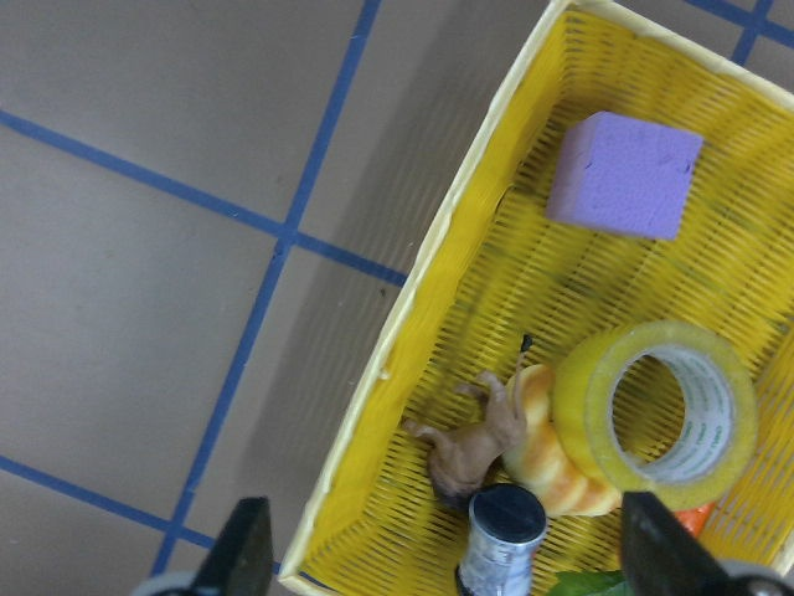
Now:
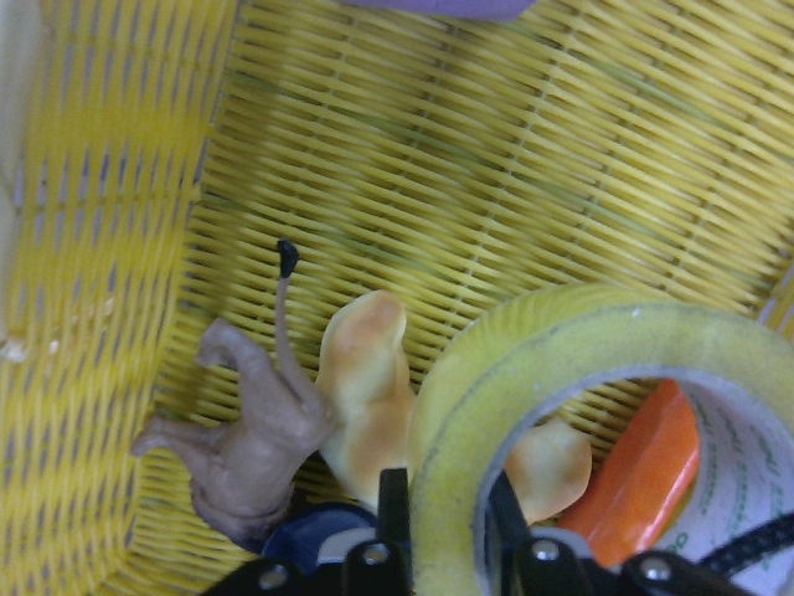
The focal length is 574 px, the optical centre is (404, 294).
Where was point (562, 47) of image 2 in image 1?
[651, 250]
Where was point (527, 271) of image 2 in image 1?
hidden
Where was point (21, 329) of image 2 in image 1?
[398, 363]
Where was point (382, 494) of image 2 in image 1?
on the gripper
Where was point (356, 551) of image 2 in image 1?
on the gripper
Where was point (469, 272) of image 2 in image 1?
hidden
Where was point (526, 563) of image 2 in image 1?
on the gripper
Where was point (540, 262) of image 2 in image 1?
hidden
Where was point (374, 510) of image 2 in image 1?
[531, 488]
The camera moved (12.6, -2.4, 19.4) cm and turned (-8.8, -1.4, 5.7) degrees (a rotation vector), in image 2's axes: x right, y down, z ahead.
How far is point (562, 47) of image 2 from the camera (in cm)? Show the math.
In image 1: (651, 250)
Lens distortion: small
Without the rotation = (651, 250) rotated by (8.8, 1.4, -5.7) degrees = (665, 132)
Parallax in x = 665 − 562 = 103 px
Pixels from centre = 665 − 404 = 261 px
Depth = (focal length × move right − pixels from centre × move ahead) ÷ parallax = (574 × 12.6 − 261 × 19.4) ÷ 103 = (7232.4 − 5063.4) ÷ 103 = 2169 ÷ 103 = 21.1 cm
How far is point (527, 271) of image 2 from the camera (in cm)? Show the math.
In image 1: hidden, so can't triangulate
Depth by eye ≈ 23.5 cm
